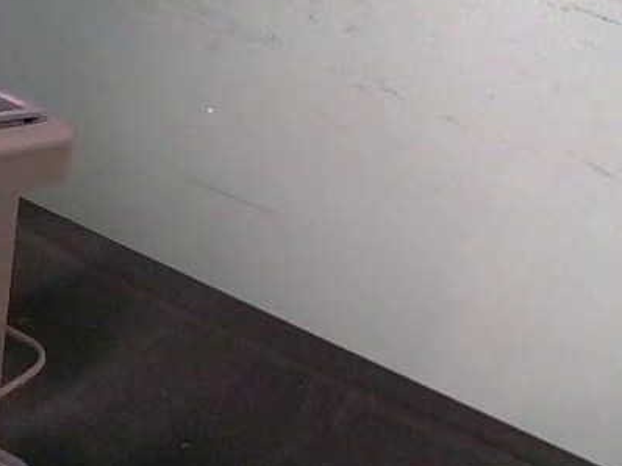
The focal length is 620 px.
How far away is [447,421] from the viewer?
387 mm

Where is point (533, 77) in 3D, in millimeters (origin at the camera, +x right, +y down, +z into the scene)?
(218, -152, 614)

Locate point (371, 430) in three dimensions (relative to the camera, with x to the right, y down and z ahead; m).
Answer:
(0.035, 0.116, 0.355)

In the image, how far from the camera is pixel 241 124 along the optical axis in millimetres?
722

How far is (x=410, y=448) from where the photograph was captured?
1.158 feet

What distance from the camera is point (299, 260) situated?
2.463ft

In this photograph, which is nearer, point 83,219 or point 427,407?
point 427,407

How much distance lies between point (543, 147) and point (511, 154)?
1.20 inches

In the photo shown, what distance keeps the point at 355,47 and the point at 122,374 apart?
0.450 meters

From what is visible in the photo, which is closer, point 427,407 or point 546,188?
point 427,407

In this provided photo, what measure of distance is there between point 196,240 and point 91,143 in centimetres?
18.2

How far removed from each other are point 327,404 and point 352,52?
41.7 cm

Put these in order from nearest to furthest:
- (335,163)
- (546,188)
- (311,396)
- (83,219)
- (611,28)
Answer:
(311,396) → (611,28) → (546,188) → (335,163) → (83,219)

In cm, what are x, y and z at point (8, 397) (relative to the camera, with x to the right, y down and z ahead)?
(-14.8, 8.1, 29.5)

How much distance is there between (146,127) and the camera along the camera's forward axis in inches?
29.94

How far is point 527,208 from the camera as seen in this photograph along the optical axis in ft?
2.133

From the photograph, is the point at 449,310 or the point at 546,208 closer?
the point at 546,208

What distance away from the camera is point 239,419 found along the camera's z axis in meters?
0.329

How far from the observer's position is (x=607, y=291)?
0.647 metres

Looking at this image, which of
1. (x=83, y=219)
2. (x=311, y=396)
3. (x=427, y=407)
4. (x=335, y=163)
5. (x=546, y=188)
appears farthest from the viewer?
(x=83, y=219)

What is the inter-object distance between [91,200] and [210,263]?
0.602 ft

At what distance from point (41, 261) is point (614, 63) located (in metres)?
0.530

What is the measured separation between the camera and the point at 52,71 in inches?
30.64
